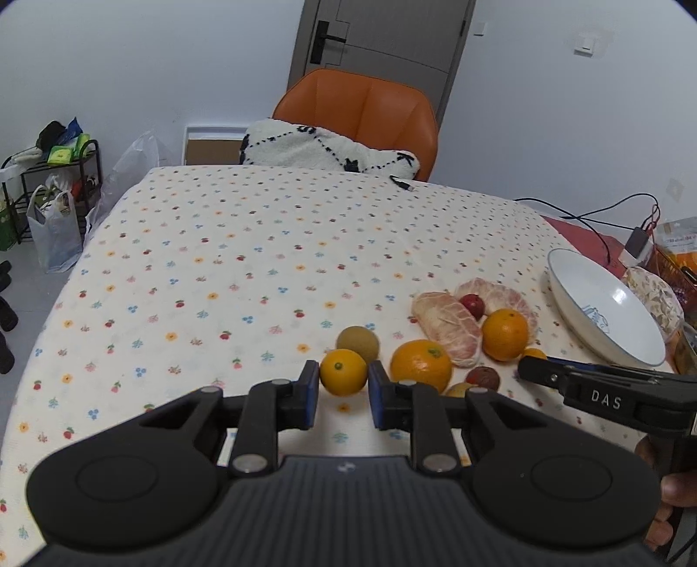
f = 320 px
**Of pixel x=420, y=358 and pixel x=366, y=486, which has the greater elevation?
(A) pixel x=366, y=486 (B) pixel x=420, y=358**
A

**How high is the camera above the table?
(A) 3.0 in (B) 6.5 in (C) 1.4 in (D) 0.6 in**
B

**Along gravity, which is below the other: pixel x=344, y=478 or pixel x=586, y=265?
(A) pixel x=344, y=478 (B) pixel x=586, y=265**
B

